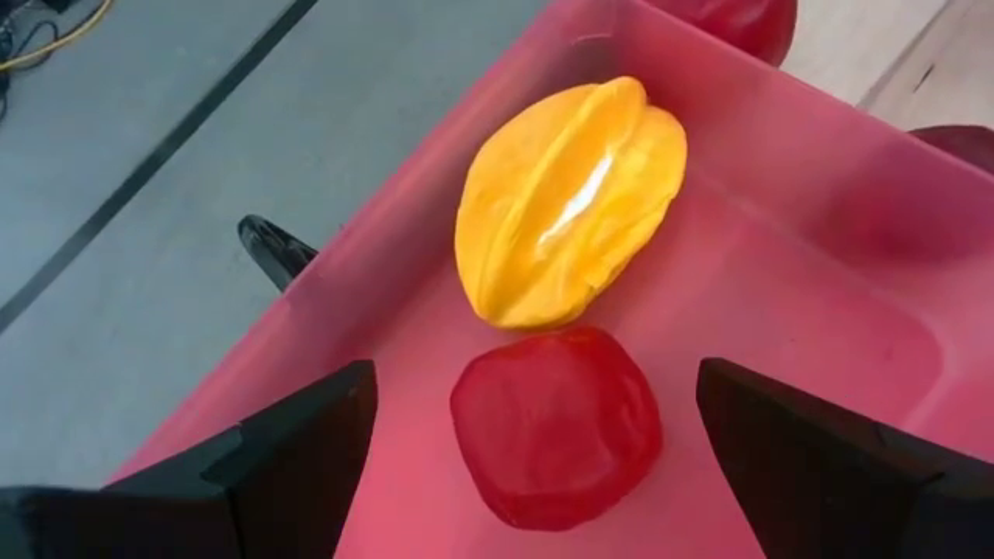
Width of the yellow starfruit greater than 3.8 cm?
yes
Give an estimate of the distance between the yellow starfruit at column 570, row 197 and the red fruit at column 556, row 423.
Approximately 7.1 cm.
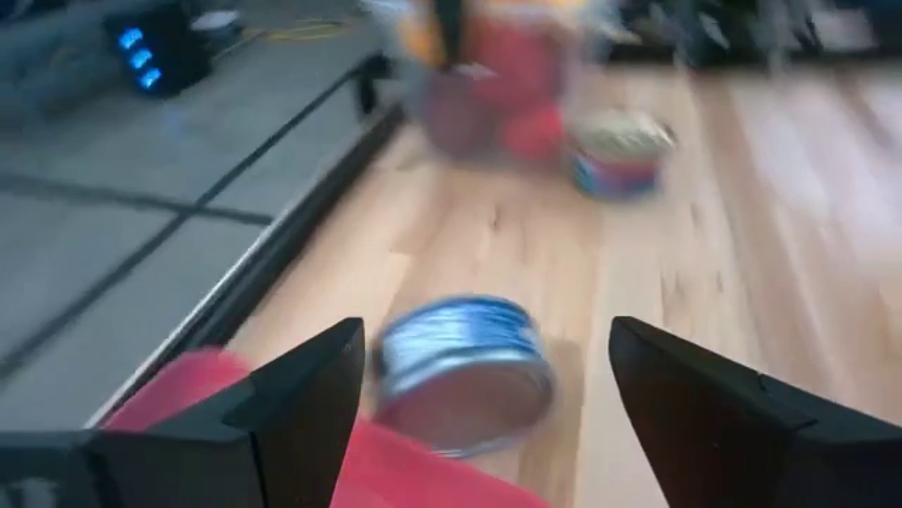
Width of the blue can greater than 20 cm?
no
